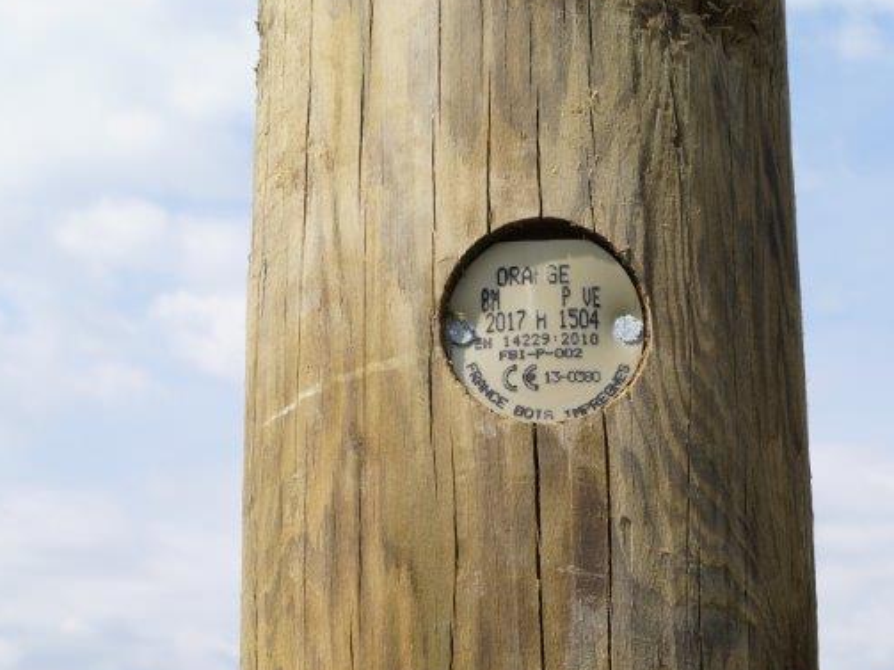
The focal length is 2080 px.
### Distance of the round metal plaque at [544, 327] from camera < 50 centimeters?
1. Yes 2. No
2. No

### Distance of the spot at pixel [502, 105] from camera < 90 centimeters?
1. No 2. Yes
2. Yes

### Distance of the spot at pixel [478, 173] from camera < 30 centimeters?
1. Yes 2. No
2. No

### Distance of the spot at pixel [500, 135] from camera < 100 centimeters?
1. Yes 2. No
1. Yes

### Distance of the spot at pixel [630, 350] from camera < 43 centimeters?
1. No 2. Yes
1. No

